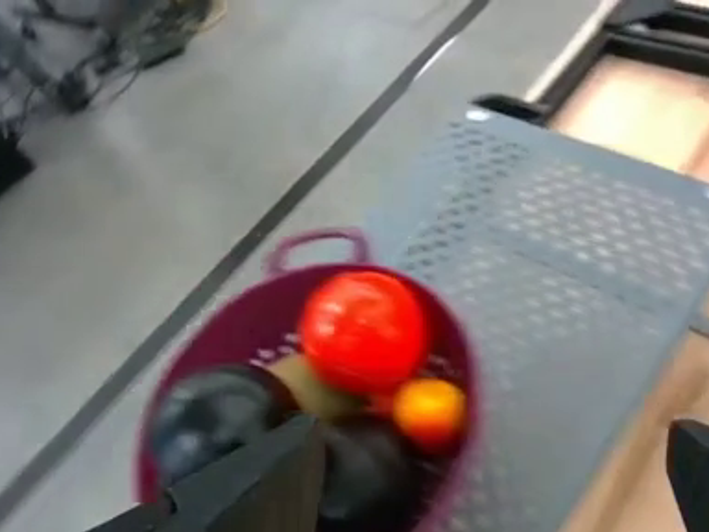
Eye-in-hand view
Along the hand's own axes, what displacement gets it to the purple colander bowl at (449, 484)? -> 8 millimeters left, 73 millimeters down and 95 millimeters forward
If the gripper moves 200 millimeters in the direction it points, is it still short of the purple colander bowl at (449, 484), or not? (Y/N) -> N
